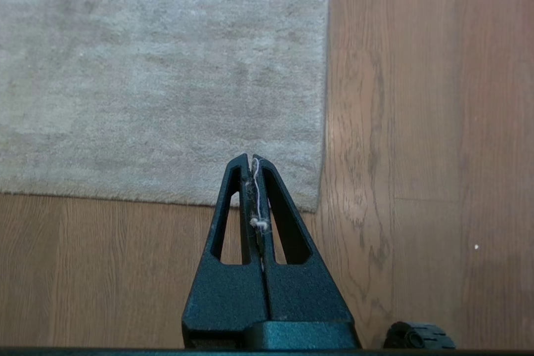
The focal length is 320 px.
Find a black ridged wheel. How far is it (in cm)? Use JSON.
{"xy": [410, 335], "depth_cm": 50.6}
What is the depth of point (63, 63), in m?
0.63
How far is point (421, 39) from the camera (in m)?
0.65
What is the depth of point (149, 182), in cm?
61.0
